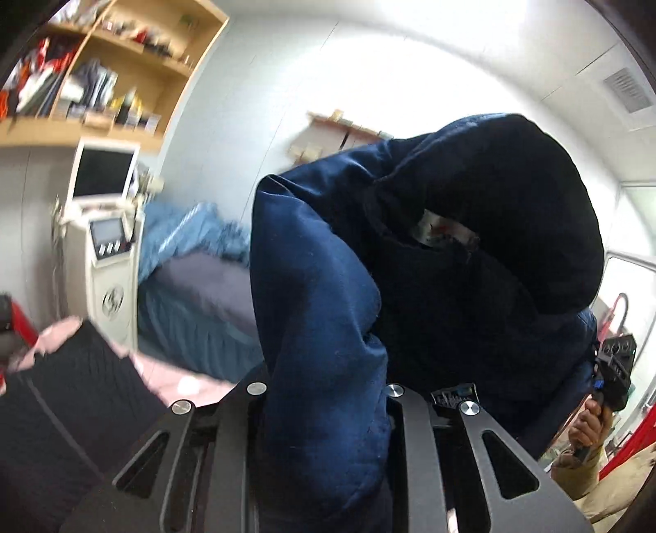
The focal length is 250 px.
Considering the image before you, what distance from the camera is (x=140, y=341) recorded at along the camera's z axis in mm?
1317

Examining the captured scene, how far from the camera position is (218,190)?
178.0 cm

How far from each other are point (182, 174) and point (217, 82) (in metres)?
0.899

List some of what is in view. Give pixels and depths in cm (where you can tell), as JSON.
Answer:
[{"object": "white machine", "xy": [107, 263]}, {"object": "pink sheet", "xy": [164, 369], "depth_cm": 62.1}, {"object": "dark-lined hood", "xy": [513, 213]}, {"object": "bed", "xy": [197, 295], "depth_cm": 121.4}]

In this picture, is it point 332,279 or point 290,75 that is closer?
point 332,279

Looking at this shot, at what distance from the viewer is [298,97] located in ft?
4.884

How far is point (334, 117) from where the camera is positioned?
1343 millimetres

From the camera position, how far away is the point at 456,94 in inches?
50.02

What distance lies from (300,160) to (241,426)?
171.3 cm

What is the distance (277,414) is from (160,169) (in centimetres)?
256.4

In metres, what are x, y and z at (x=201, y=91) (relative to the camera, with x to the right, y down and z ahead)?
(-1.135, -1.676, 1.613)

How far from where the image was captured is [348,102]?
4.708 ft

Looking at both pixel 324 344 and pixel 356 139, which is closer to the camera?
pixel 324 344

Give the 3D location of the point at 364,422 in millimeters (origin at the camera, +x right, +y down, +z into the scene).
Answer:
(11, 41, 62)

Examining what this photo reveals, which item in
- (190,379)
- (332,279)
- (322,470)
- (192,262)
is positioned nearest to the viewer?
(322,470)

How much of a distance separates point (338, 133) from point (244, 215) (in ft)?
2.954

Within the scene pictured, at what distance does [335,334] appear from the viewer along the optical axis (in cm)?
7.0

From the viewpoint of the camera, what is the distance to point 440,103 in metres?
1.314
